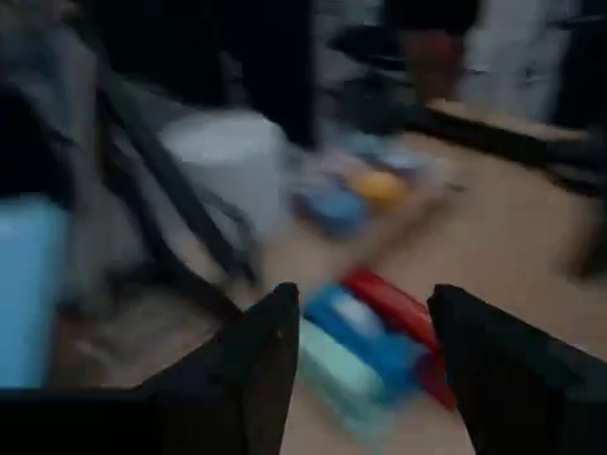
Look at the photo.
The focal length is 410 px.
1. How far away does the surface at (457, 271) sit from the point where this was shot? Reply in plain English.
The surface at (457, 271) sits about 48.5 cm away.
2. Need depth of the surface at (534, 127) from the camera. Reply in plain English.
Somewhere near 75.1 cm.
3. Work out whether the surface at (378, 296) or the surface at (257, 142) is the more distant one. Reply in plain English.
It's the surface at (257, 142).
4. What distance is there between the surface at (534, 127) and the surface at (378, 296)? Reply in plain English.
Approximately 56.9 cm.
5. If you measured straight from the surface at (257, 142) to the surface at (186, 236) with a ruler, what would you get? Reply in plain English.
Around 14.3 cm.
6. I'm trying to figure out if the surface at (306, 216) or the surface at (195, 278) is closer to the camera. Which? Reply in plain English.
Should be the surface at (195, 278).
